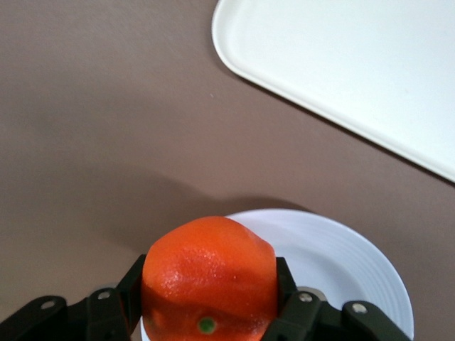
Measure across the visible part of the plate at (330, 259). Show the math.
Real span ≈ 15.1 cm
Edge pixels: (245, 211), (411, 308)
Apparent span = √((411 − 245)² + (308 − 211)²) = 192 px
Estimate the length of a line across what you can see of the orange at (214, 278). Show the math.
Real span ≈ 6.3 cm
Edge pixels: (142, 278), (276, 278)
Apparent span = 276 − 142 = 134 px
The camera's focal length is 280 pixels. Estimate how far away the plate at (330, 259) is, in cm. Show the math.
Distance = focal length × real span ÷ apparent span = 280 × 15.1 ÷ 192 = 22.0 cm
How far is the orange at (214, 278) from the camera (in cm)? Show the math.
Distance = focal length × real span ÷ apparent span = 280 × 6.3 ÷ 134 = 13.2 cm
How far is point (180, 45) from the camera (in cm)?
21.3
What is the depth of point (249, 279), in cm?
12.5
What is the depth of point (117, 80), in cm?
22.1
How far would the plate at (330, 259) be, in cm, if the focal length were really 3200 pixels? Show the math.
Distance = focal length × real span ÷ apparent span = 3200 × 15.1 ÷ 192 = 251.7 cm
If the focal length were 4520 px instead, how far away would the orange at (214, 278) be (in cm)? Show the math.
Distance = focal length × real span ÷ apparent span = 4520 × 6.3 ÷ 134 = 212.5 cm
